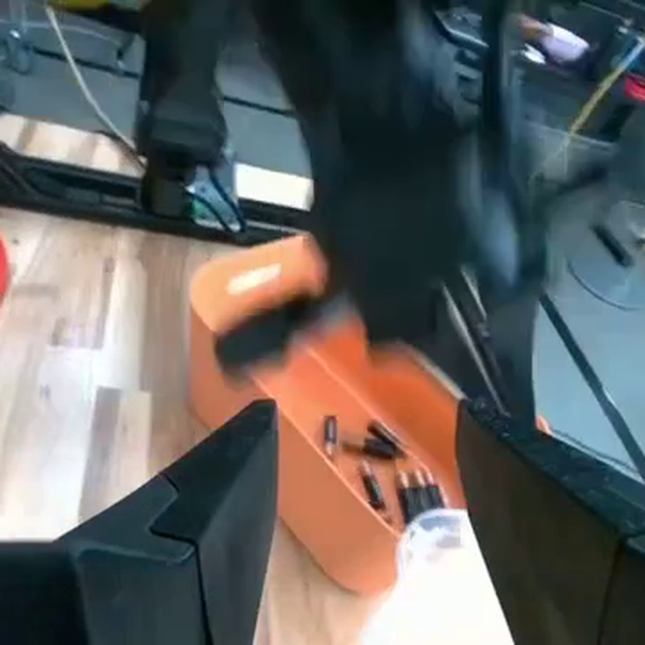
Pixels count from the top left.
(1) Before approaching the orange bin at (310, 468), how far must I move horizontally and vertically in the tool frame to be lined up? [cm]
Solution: left 1.8 cm / down 16.4 cm
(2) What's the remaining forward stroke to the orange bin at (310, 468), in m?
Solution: 0.224 m
